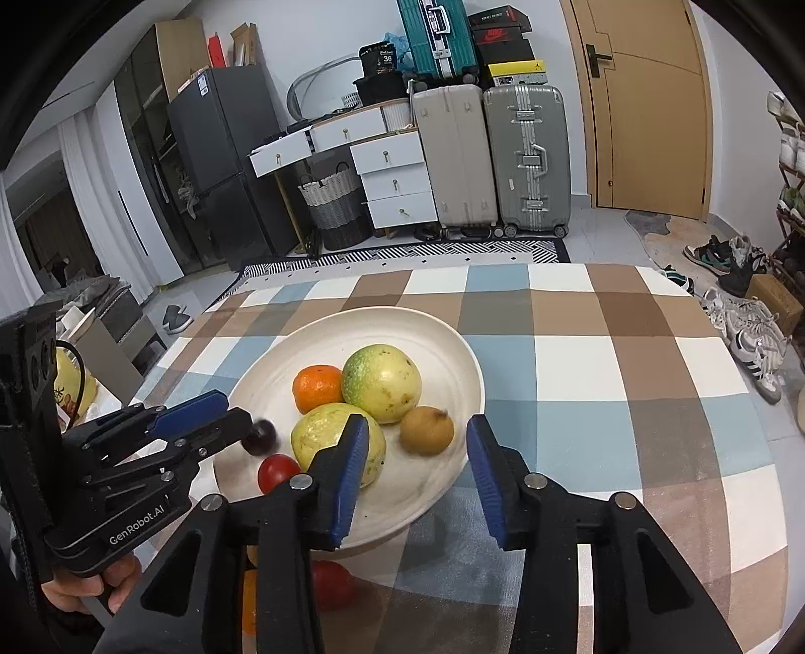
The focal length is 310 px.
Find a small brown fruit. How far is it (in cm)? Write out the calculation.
Pixel: (426, 430)
Opposite edges: (399, 429), (454, 433)
Apparent span = sqrt((454 - 399)^2 + (433 - 429)^2) = 55 px
Actual span ≈ 3.4 cm
Depth = focal length * actual span / apparent span = 310 * 3.4 / 55 = 19.2 cm
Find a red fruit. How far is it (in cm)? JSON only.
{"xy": [330, 584], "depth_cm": 12.2}
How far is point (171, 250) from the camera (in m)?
2.573
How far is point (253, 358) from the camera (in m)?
0.326
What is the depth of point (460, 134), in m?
1.314
